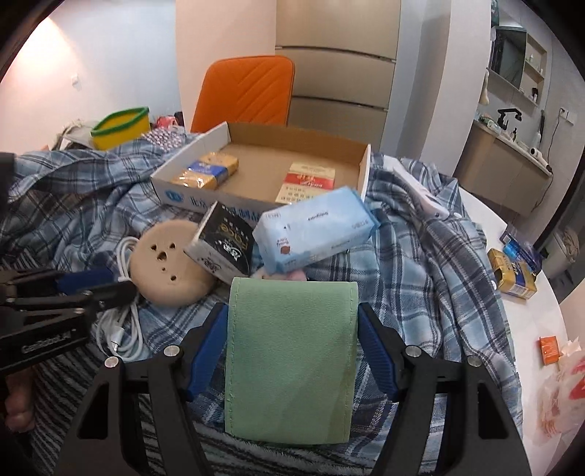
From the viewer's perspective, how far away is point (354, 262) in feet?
0.621

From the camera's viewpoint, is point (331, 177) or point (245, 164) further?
point (245, 164)

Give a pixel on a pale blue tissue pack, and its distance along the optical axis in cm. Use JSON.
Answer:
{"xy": [314, 231], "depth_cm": 14.8}

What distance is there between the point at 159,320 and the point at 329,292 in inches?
5.31

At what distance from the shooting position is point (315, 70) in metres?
0.733

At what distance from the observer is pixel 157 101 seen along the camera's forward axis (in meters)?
2.222

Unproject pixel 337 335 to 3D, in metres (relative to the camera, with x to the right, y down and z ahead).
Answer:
(0.023, 0.044, 0.105)

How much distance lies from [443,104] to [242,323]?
1.211m

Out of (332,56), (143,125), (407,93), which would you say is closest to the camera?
(143,125)

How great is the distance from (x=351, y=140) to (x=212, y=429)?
1.168ft

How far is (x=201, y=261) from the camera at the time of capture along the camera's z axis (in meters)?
0.150

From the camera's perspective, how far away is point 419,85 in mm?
896

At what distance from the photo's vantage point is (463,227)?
0.685ft

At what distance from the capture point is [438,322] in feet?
0.506

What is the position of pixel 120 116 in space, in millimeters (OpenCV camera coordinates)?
(-403, -305, 343)

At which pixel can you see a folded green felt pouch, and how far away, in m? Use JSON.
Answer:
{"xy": [292, 366], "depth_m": 0.099}

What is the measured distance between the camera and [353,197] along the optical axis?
16.1 centimetres

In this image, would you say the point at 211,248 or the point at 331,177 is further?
the point at 331,177

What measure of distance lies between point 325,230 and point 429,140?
1136 millimetres
